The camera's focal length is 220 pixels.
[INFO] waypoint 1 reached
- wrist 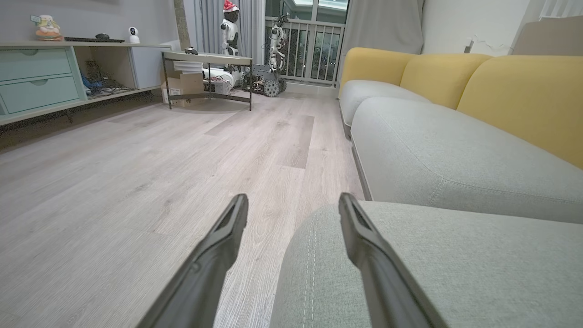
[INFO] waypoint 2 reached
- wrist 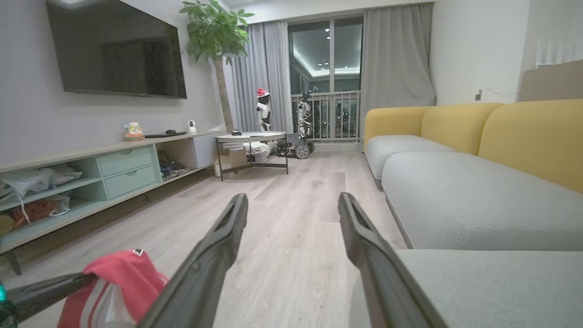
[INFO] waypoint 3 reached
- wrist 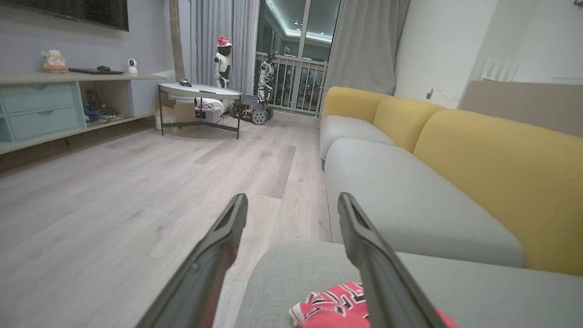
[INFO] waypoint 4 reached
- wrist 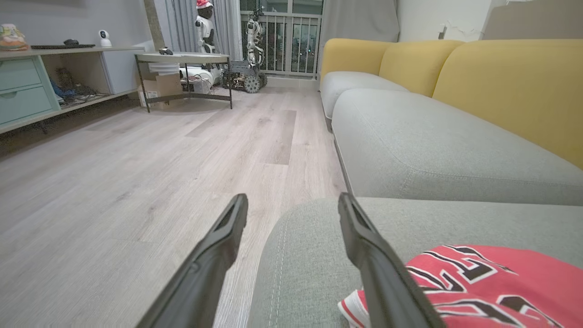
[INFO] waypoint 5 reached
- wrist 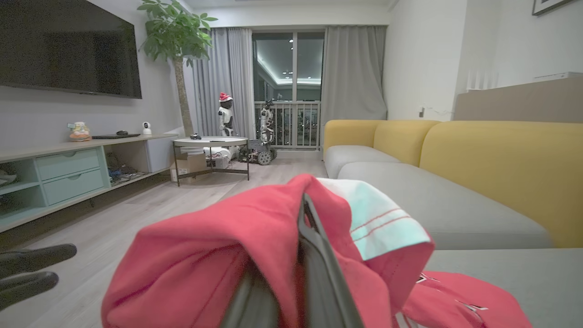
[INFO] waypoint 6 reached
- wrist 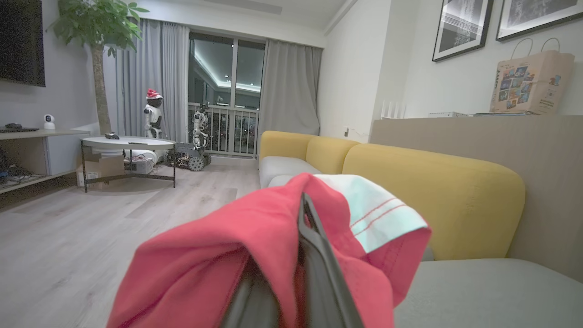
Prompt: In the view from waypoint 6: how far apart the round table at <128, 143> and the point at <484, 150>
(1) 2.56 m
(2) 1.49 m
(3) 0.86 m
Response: 1

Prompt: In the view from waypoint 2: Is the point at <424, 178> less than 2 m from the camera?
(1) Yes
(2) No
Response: 1

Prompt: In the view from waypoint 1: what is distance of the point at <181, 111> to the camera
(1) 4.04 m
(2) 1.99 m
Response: 2

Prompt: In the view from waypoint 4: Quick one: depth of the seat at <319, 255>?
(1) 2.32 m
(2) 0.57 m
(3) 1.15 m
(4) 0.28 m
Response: 4

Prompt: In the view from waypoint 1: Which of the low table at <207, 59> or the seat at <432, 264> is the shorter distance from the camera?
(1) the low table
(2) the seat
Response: 2

